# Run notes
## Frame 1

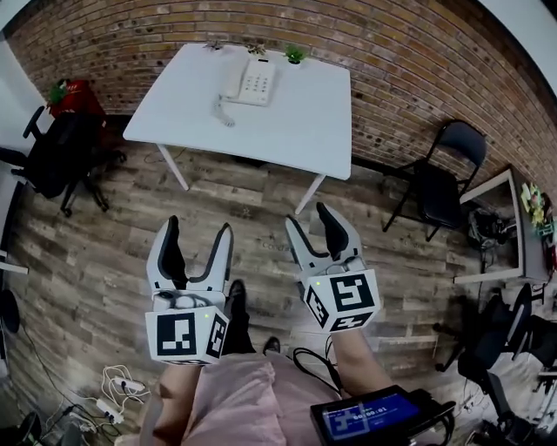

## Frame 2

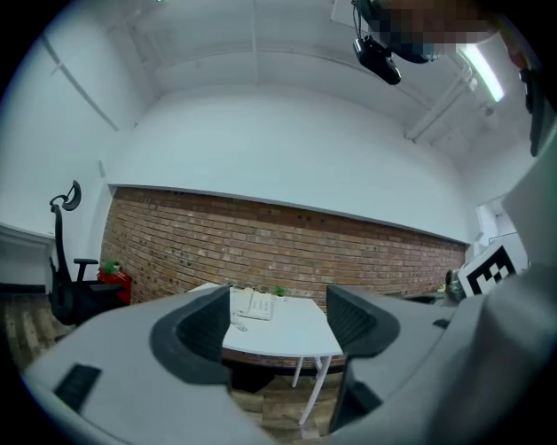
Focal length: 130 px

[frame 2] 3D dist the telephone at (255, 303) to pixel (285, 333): 226 millimeters.
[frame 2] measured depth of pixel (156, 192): 1038 millimeters.
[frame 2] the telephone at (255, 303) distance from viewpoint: 604 millimeters.
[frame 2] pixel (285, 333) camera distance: 434 millimeters.
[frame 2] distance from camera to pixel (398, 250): 1024 millimeters.
